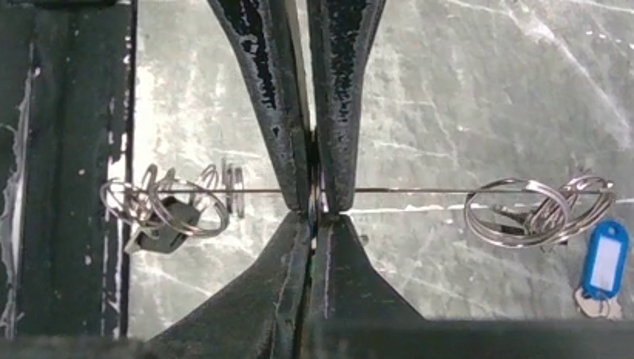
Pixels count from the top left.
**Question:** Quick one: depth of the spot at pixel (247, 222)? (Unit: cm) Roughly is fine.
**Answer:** 41 cm

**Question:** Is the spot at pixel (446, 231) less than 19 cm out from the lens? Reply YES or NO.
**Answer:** NO

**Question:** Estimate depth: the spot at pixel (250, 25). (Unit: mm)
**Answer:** 104 mm

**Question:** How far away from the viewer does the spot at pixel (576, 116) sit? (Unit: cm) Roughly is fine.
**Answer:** 41 cm

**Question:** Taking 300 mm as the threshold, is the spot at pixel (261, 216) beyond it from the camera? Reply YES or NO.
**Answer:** YES

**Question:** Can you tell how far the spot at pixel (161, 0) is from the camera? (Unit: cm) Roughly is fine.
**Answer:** 44 cm

